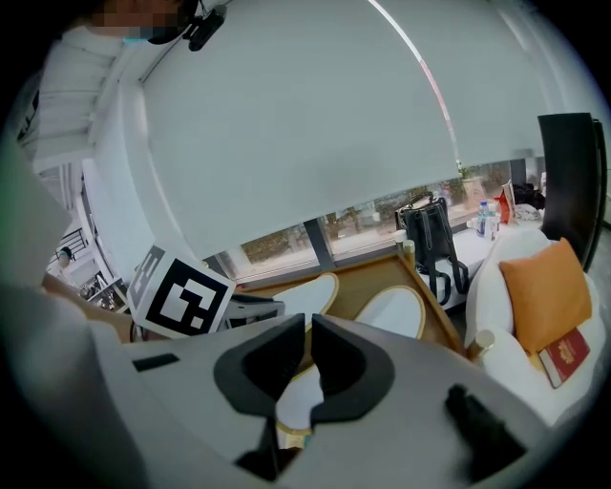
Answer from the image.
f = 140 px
[INFO] direct distance the spot at pixel <364, 268>–the spot at pixel <245, 158> (millimeters): 709
[INFO] real distance the spot at pixel <350, 251> to the spot at pixel <328, 171> (millimeters): 527
[INFO] 3D distance between the spot at pixel <193, 243> and the spot at pixel <371, 305> (millimeters): 1152
[INFO] farther from camera (the spot at pixel <364, 268> vs the spot at pixel <193, 243>): spot at pixel <193, 243>
[INFO] the spot at pixel <245, 158> distance from lens (millimeters): 610
[INFO] nearer the camera, the spot at pixel <328, 171> or the spot at pixel <350, 251>: spot at pixel <328, 171>
[INFO] depth at the spot at pixel <371, 305> (millimeters): 227
[INFO] depth of the spot at pixel <374, 143> (millimeters): 515
